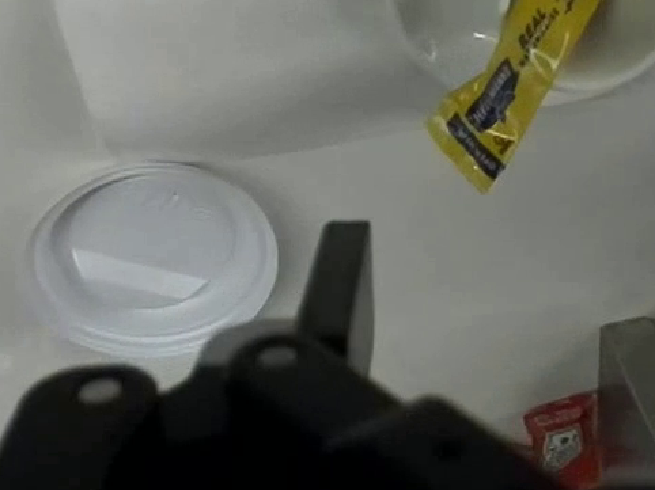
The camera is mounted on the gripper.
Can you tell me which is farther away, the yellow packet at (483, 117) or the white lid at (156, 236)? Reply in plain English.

Seen from the camera, of the yellow packet at (483, 117) and the white lid at (156, 236) the further one is the white lid.

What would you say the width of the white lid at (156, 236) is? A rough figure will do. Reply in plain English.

To grasp the white lid at (156, 236), the gripper must open about 9 cm.

